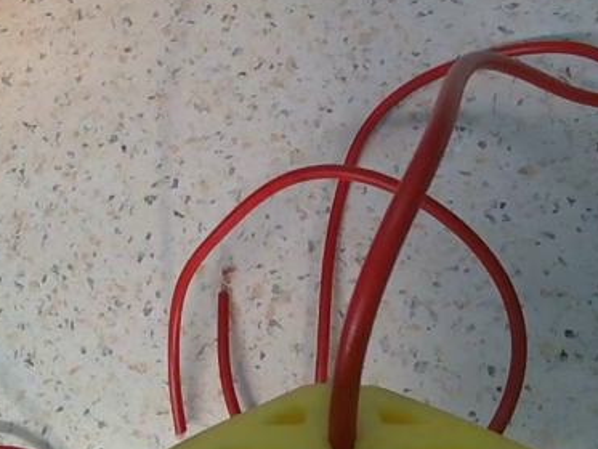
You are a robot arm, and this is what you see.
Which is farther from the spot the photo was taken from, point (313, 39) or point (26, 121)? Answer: point (26, 121)
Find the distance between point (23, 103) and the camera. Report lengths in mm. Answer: ~228 millimetres
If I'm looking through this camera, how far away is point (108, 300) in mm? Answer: ~201 millimetres
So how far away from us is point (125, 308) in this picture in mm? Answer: ~198 millimetres
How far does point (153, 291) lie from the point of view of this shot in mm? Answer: ~196 millimetres
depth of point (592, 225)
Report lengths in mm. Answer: ~152 millimetres
